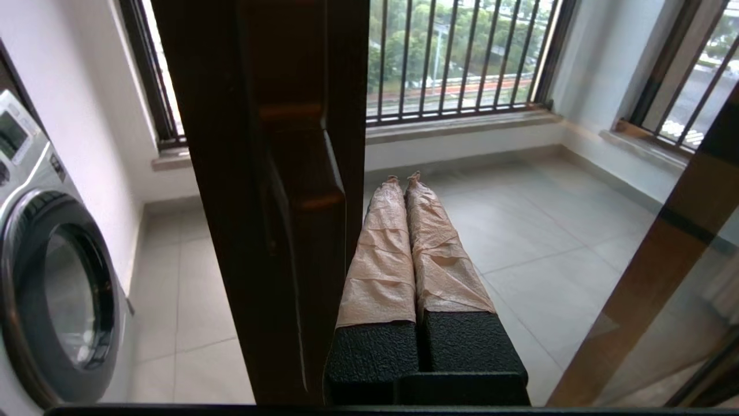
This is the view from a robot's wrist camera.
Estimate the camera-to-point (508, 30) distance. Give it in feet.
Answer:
7.8 feet
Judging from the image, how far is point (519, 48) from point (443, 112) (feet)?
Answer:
2.1 feet
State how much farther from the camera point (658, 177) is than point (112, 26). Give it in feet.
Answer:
2.8 feet
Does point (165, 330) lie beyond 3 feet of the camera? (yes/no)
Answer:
yes
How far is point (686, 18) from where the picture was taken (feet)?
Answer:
6.9 feet
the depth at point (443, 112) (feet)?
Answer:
8.2 feet
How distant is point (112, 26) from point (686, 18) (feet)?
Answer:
9.4 feet
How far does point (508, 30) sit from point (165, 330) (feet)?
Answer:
8.1 feet
